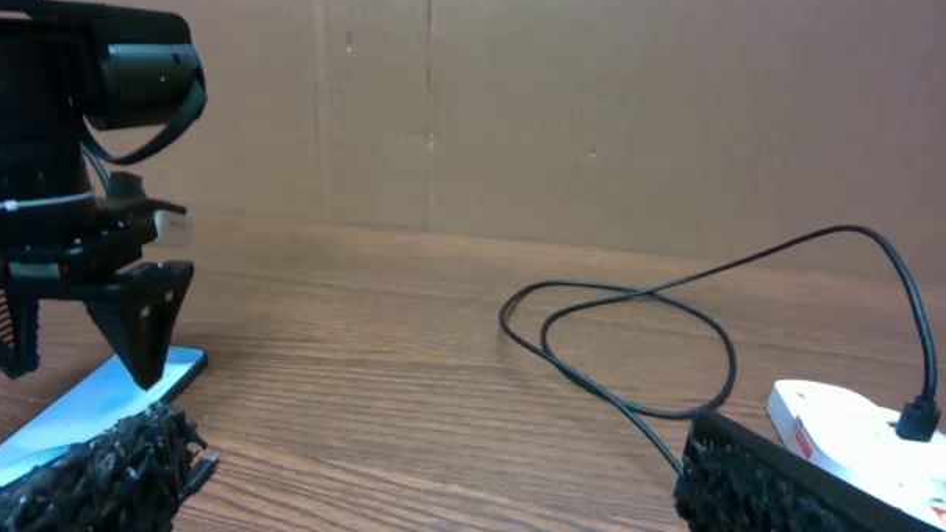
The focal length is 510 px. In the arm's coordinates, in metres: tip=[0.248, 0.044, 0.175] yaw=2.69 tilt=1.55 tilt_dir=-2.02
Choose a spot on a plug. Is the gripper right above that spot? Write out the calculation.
Plug: at (920, 415)
Where the gripper would land: below the picture
Offset right in the picture ≈ 0.268 m
Offset up in the picture ≈ 0.146 m
Picture right, in the arm's axes = (cos(yaw), sin(yaw)) = (cos(2.69), sin(2.69)) = (-0.900, 0.436)
Picture up, in the arm's axes = (-sin(yaw), cos(yaw)) = (-0.436, -0.900)
Move = offset right · picture right + offset up · picture up = 0.268 · (-0.900, 0.436) + 0.146 · (-0.436, -0.900) = (-0.305, -0.015) m
Goal = tip + move = (0.248, 0.044) + (-0.305, -0.015) = (-0.057, 0.029) m
Distance to move = √((-0.305)² + (-0.015)²) = 0.305 m
Lined up (within 0.02 m)? 0.305 ≥ 0.02, so no
